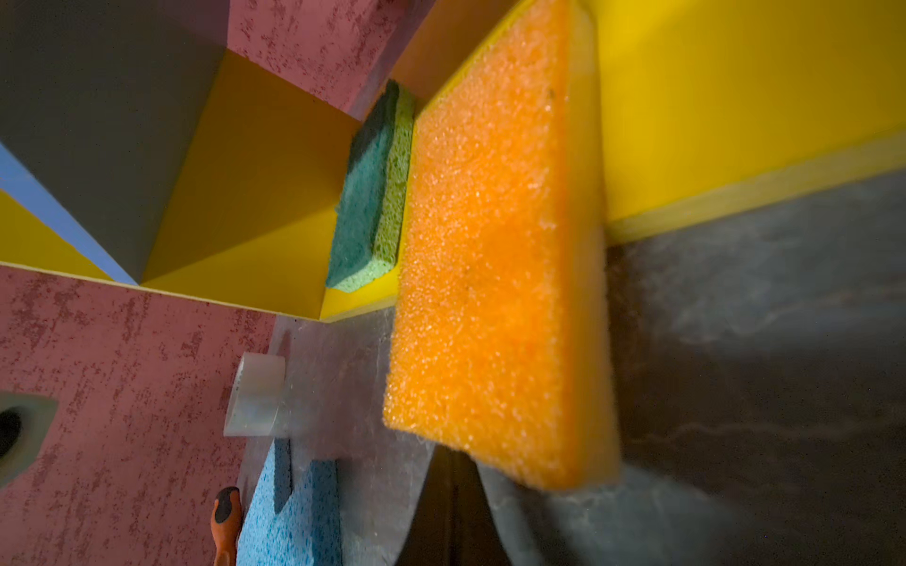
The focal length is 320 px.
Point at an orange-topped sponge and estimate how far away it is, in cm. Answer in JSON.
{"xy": [498, 382], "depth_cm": 7.2}
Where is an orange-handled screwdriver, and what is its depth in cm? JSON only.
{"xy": [228, 508], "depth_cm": 39.4}
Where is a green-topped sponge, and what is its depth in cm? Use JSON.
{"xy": [373, 199], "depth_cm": 17.7}
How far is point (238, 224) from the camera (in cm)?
25.6
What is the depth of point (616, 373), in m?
0.08
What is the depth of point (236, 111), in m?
0.27
